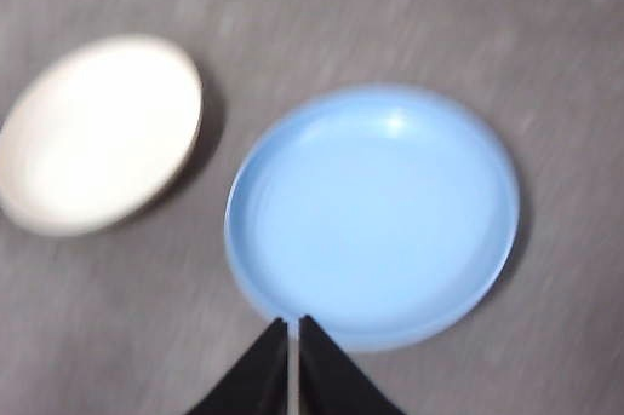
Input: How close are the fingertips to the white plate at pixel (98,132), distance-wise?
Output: About 429 millimeters.
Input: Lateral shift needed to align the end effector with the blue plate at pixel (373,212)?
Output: Roughly 60 millimeters right.
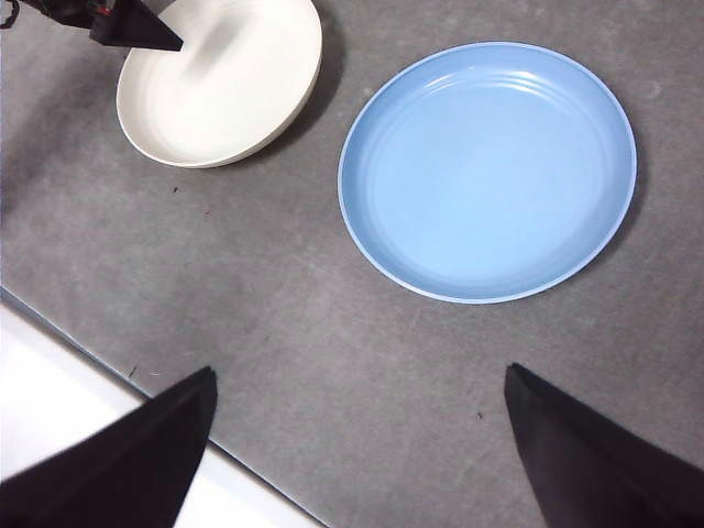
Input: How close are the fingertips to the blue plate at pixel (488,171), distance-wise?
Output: About 276 millimeters.
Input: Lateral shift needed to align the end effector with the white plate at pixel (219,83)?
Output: Roughly 129 millimeters left.
